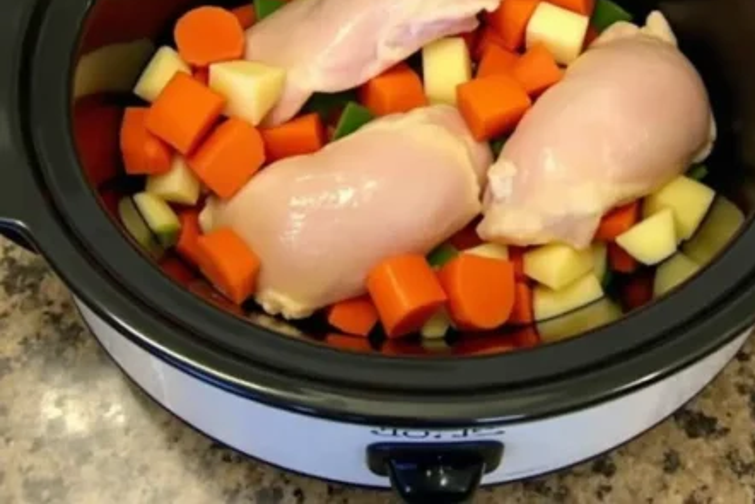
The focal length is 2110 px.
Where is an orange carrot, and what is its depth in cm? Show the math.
Location: (405, 293)
Endpoints: (398, 337), (407, 255)
Size in the image = √((407 - 398)² + (337 - 255)²) = 82 px
Actual size ≈ 3.7 cm
Depth = focal length × actual size / size in the image = 2110 × 3.7 / 82 = 95.2 cm
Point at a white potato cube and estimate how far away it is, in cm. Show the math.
Location: (246, 87)
Endpoints: (209, 76), (279, 98)
Size in the image = √((279 - 209)² + (98 - 76)²) = 73 px
Actual size ≈ 3.5 cm
Depth = focal length × actual size / size in the image = 2110 × 3.5 / 73 = 101.2 cm
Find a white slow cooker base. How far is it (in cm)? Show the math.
Location: (354, 441)
Endpoints: (113, 359), (687, 400)
Size in the image = √((687 - 113)² + (400 - 359)²) = 575 px
Actual size ≈ 26.1 cm
Depth = focal length × actual size / size in the image = 2110 × 26.1 / 575 = 95.8 cm
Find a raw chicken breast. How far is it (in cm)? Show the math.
Location: (356, 205)
Endpoints: (260, 253), (485, 147)
Size in the image = √((485 - 260)² + (253 - 147)²) = 249 px
Actual size ≈ 11.4 cm
Depth = focal length × actual size / size in the image = 2110 × 11.4 / 249 = 96.6 cm
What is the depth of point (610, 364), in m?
0.857
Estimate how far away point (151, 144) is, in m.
1.005
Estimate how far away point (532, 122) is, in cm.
99.3
